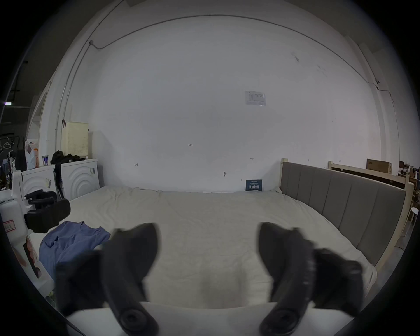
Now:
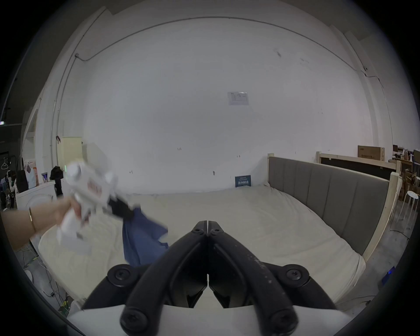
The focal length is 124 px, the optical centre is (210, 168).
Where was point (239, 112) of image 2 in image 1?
[256, 113]
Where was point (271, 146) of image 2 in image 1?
[285, 151]
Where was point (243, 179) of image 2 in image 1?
[254, 183]
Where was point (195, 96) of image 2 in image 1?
[211, 92]
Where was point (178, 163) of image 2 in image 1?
[188, 160]
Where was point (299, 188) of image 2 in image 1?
[315, 196]
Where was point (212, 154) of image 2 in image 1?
[224, 154]
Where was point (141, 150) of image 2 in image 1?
[149, 143]
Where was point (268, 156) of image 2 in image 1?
[282, 161]
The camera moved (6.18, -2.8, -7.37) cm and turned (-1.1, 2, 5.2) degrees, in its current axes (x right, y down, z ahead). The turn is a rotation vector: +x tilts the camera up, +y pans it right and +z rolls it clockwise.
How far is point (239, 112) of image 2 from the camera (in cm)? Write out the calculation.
In image 1: (256, 113)
Lens distortion: too large to triangulate
Depth by eye ≈ 121.1 cm
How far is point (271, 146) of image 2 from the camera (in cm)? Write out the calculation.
In image 1: (285, 151)
Lens distortion: too large to triangulate
Depth by eye ≈ 126.5 cm
